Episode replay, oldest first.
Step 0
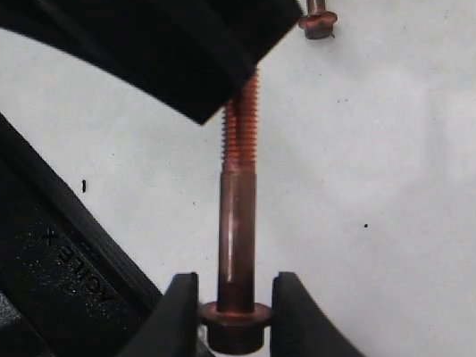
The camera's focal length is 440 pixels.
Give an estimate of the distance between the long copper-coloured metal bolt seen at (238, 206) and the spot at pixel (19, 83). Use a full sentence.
The segment joining the long copper-coloured metal bolt seen at (238, 206) and the spot at pixel (19, 83) has a length of 24.1 cm.
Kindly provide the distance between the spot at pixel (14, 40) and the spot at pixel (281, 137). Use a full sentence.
The spot at pixel (281, 137) lies at a distance from the spot at pixel (14, 40) of about 18.5 cm.
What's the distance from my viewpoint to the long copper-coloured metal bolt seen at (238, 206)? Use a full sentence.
Measured from the camera, the long copper-coloured metal bolt seen at (238, 206) is 10.2 cm away.
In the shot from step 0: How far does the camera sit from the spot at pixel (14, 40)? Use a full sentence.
The camera is separated from the spot at pixel (14, 40) by 28.2 cm.
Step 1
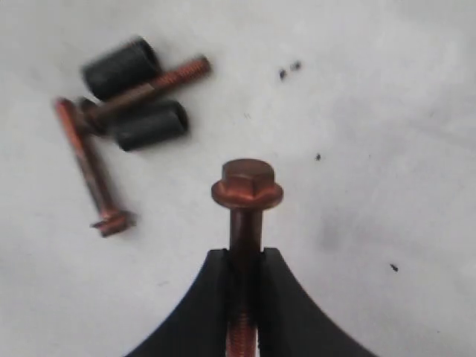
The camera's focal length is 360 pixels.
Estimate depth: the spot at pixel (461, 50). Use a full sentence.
The camera depth at the spot at pixel (461, 50) is 16.0 cm.
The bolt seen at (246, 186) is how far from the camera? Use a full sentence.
From the viewpoint of this photo, the bolt seen at (246, 186) is 9.9 cm away.
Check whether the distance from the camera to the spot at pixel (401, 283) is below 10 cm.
no
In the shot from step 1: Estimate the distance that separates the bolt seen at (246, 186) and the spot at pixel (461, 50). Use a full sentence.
The estimated distance from the spot at pixel (461, 50) to the bolt seen at (246, 186) is 12.5 cm.
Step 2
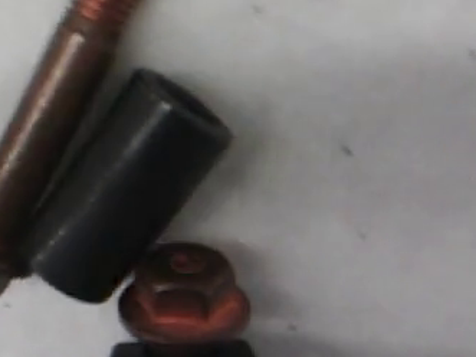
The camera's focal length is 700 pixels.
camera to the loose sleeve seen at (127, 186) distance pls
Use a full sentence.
In this image, the depth of the loose sleeve seen at (127, 186) is roughly 10.0 cm.
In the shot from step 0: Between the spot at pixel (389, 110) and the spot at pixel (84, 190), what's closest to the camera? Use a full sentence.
From the camera's viewpoint, the closer of the spot at pixel (389, 110) and the spot at pixel (84, 190) is the spot at pixel (389, 110).
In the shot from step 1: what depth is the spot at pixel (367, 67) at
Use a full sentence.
In camera coordinates, the spot at pixel (367, 67) has a depth of 16.7 cm.
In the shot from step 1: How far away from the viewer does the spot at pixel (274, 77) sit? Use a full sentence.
The distance between the camera and the spot at pixel (274, 77) comes out to 17.6 cm.
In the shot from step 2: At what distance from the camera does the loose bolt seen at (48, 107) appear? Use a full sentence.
As far as I can tell, the loose bolt seen at (48, 107) is 10.3 cm from the camera.
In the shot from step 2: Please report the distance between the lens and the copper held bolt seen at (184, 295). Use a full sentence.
The copper held bolt seen at (184, 295) lies at roughly 10.3 cm from the camera.
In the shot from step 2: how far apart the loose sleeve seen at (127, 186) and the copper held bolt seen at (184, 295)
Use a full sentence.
From the loose sleeve seen at (127, 186) to the copper held bolt seen at (184, 295) it is 1.8 cm.
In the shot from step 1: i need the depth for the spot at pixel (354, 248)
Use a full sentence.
Relative to the camera, the spot at pixel (354, 248) sits at a depth of 19.0 cm.
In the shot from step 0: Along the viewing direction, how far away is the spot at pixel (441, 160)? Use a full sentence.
The spot at pixel (441, 160) is at a depth of 22.8 cm.
